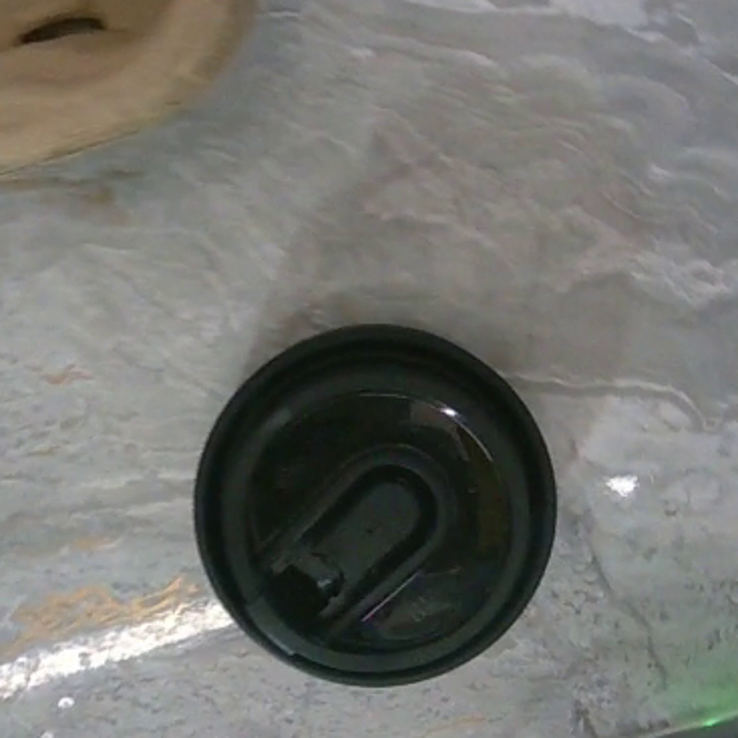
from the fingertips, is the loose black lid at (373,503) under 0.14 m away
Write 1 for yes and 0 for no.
1
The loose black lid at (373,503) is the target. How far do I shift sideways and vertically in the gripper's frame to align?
0.002 m right, 0.032 m down
